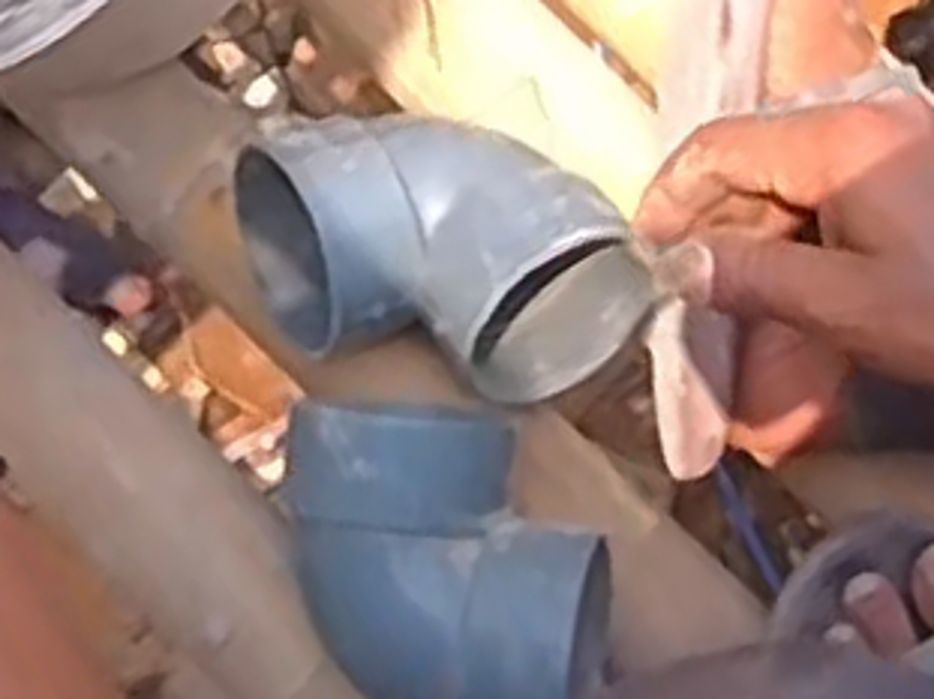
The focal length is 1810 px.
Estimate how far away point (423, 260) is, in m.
0.61
